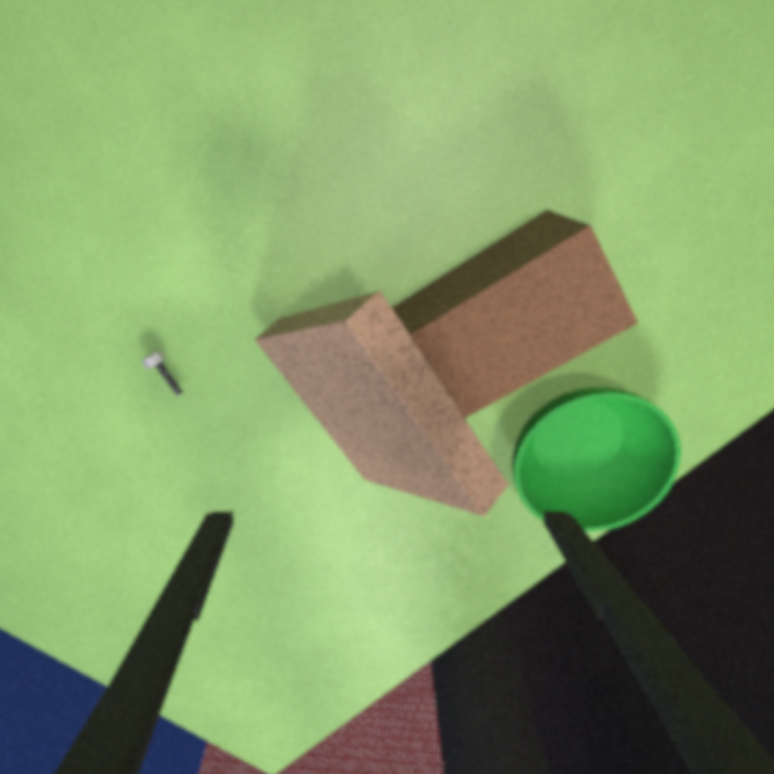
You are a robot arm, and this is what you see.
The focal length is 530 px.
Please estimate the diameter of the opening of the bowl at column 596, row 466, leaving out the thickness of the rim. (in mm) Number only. 77
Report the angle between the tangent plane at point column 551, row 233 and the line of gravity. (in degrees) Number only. 0
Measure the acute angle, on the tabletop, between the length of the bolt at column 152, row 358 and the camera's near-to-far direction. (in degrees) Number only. 23
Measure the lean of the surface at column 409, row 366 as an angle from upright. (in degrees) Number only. 51
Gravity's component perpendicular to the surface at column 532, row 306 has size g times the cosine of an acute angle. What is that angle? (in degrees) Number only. 0
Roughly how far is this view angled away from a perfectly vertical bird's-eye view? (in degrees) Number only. 25
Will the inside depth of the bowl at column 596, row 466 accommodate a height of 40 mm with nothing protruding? no
